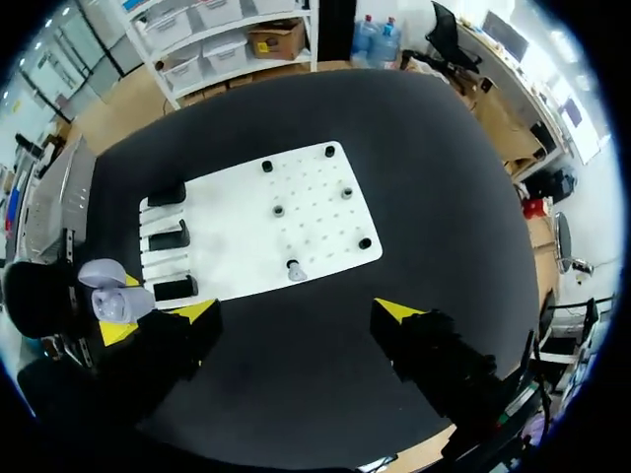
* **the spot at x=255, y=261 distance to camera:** 8.6 inches
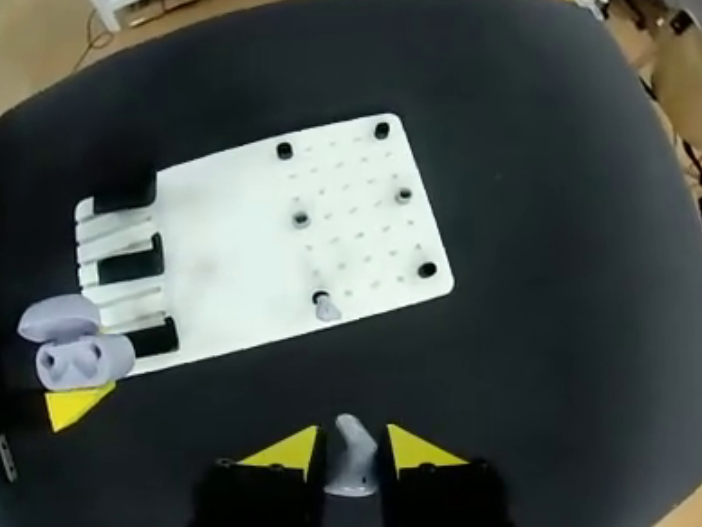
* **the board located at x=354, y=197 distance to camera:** 11.4 inches
